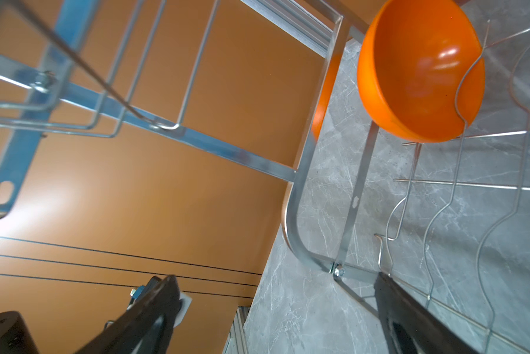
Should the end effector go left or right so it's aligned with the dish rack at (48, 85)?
For the dish rack at (48, 85), it's left.
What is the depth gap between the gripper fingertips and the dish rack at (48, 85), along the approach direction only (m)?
Approximately 0.061 m.
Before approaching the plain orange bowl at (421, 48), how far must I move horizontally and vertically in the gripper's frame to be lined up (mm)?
To line the gripper up with the plain orange bowl at (421, 48) in its own frame, it should move 130 mm right and 100 mm up.
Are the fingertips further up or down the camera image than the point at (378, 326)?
The fingertips are further up in the camera image.
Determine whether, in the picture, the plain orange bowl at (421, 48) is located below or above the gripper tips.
In the picture, the plain orange bowl at (421, 48) is above the gripper tips.
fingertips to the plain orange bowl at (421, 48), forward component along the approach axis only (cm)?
I'd say 13.8 cm.
